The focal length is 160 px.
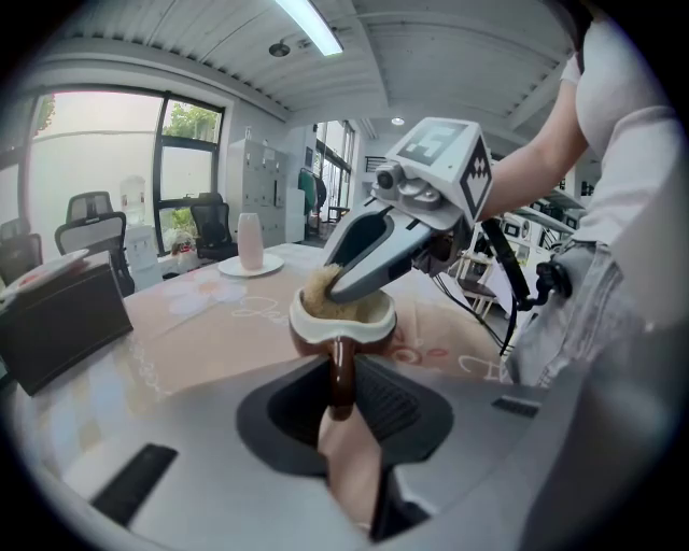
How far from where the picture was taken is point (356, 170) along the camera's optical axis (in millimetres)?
4648

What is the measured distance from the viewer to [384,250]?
13.0cm

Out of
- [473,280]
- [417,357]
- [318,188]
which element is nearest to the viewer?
[417,357]

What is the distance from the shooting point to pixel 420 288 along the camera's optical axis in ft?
1.110

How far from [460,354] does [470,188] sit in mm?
188

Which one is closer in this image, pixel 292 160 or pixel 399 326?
pixel 399 326

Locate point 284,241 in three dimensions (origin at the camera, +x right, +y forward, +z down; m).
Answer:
(-1.016, 2.780, -0.599)

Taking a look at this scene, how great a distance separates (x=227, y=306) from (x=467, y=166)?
0.322m

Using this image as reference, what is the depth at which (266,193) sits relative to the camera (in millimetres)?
2143

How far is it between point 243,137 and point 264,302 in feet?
9.889

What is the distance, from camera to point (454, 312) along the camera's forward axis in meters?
0.257

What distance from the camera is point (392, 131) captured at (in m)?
4.042

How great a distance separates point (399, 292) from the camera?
1.040 ft

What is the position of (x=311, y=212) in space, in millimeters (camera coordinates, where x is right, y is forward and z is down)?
(-667, 3444, -1393)

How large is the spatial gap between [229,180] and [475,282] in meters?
3.429

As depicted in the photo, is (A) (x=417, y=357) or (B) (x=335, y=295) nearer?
(B) (x=335, y=295)

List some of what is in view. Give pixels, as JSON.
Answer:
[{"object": "cup", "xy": [342, 318]}]

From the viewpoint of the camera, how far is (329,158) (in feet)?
13.122
